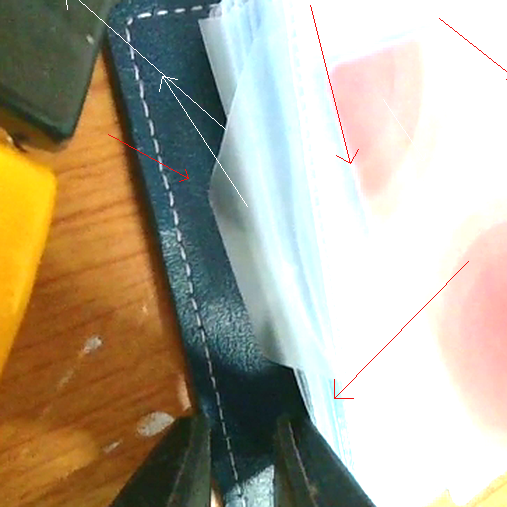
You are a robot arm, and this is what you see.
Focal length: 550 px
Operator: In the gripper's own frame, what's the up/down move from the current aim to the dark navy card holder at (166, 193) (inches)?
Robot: Up by 1.7 inches
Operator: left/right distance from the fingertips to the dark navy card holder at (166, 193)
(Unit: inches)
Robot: Left by 0.5 inches
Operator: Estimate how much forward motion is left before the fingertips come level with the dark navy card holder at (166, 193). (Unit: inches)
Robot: Approximately 0.5 inches
